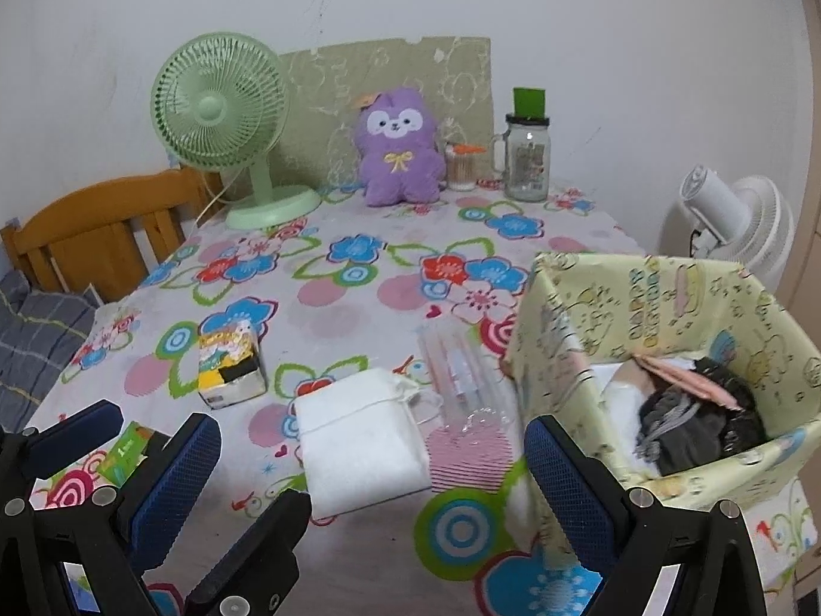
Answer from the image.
Q1. Turn this picture upside down. Is the green desk fan at (231, 118) then on the left or right of the purple plush at (400, 149)?
[A] right [B] left
A1. [A] right

Q2. From the camera's view, which way should the yellow tissue pack at (228, 368) not be slid if it is meant to get closer to the purple plush at (400, 149) sideways: right or left?
[A] right [B] left
A2. [B] left

Q3. From the camera's view, would pushing the yellow tissue pack at (228, 368) on its left side make it slide toward the white folded cloth pack at (357, 441)?
[A] yes [B] no
A3. [A] yes

Q4. If the green desk fan at (231, 118) were pushed sideways toward the image's middle, would it go right or left?
[A] right [B] left
A4. [A] right

